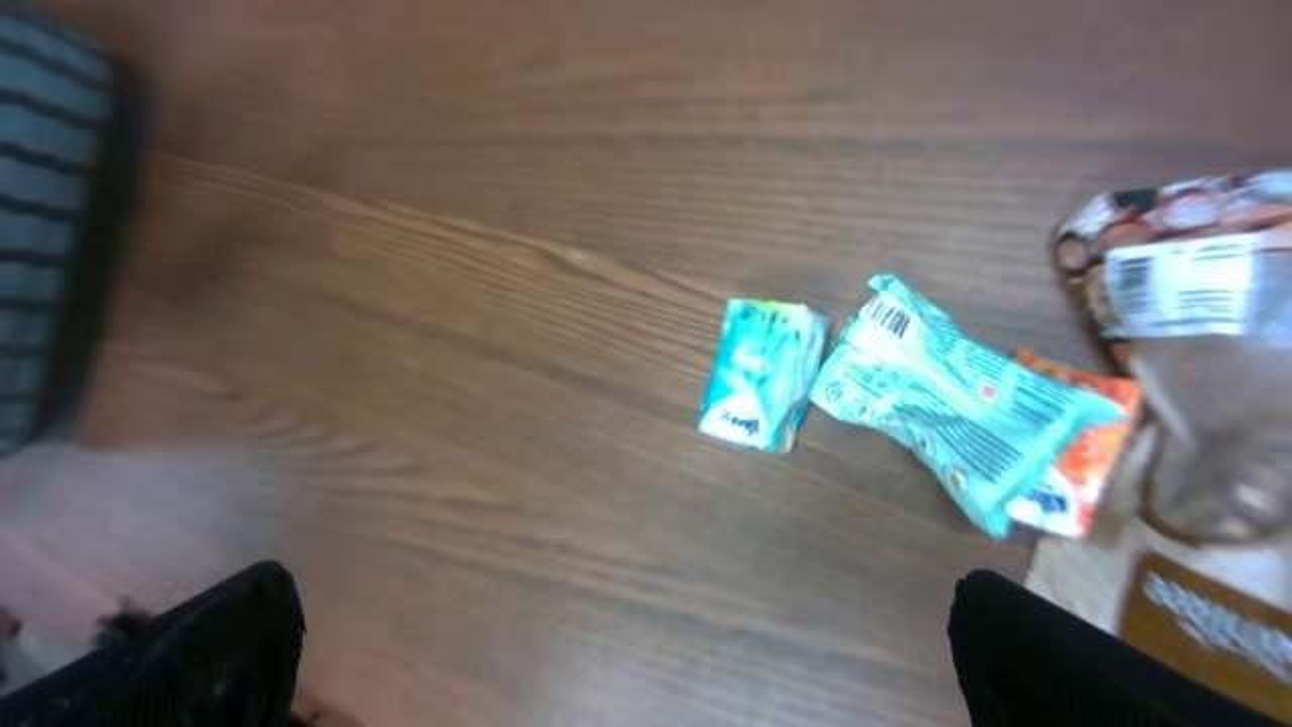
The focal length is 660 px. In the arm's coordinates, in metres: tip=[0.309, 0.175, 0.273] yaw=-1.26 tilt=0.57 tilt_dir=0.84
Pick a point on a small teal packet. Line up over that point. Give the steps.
Small teal packet: at (774, 332)
Spot straight below the gripper: (800, 454)
Gap right in the picture ≈ -0.010 m
Gap up in the picture ≈ 0.064 m
Picture right, in the arm's axes = (cos(yaw), sin(yaw)) = (cos(-1.26), sin(-1.26)) = (0.306, -0.952)
Picture up, in the arm's axes = (-sin(yaw), cos(yaw)) = (0.952, 0.306)
Move = gap right × picture right + gap up × picture up = -0.010 × (0.306, -0.952) + 0.064 × (0.952, 0.306) = (0.058, 0.029) m
Target = tip + move = (0.309, 0.175) + (0.058, 0.029) = (0.367, 0.204) m
Distance to move = √(0.058² + 0.029²) = 0.065 m
Lined up before moving (within 0.02 m)? 0.065 ≥ 0.02, so no
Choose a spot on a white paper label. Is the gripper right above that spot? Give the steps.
White paper label: at (1177, 281)
Spot straight below the gripper: (800, 454)
Gap right in the picture ≈ 0.153 m
Gap up in the picture ≈ 0.076 m
Picture right, in the arm's axes = (cos(yaw), sin(yaw)) = (cos(-1.26), sin(-1.26)) = (0.306, -0.952)
Picture up, in the arm's axes = (-sin(yaw), cos(yaw)) = (0.952, 0.306)
Move = gap right × picture right + gap up × picture up = 0.153 × (0.306, -0.952) + 0.076 × (0.952, 0.306) = (0.119, -0.122) m
Target = tip + move = (0.309, 0.175) + (0.119, -0.122) = (0.428, 0.053) m
Distance to move = √(0.119² + (-0.122)²) = 0.170 m
Lined up (within 0.02 m)? 0.170 ≥ 0.02, so no
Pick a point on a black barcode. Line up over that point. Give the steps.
Black barcode: at (1133, 265)
Spot straight below the gripper: (800, 454)
Gap right in the picture ≈ 0.142 m
Gap up in the picture ≈ 0.087 m
Picture right, in the arm's axes = (cos(yaw), sin(yaw)) = (cos(-1.26), sin(-1.26)) = (0.306, -0.952)
Picture up, in the arm's axes = (-sin(yaw), cos(yaw)) = (0.952, 0.306)
Move = gap right × picture right + gap up × picture up = 0.142 × (0.306, -0.952) + 0.087 × (0.952, 0.306) = (0.126, -0.109) m
Target = tip + move = (0.309, 0.175) + (0.126, -0.109) = (0.435, 0.066) m
Distance to move = √(0.126² + (-0.109)²) = 0.167 m
Lined up before moving (within 0.02 m)? 0.167 ≥ 0.02, so no
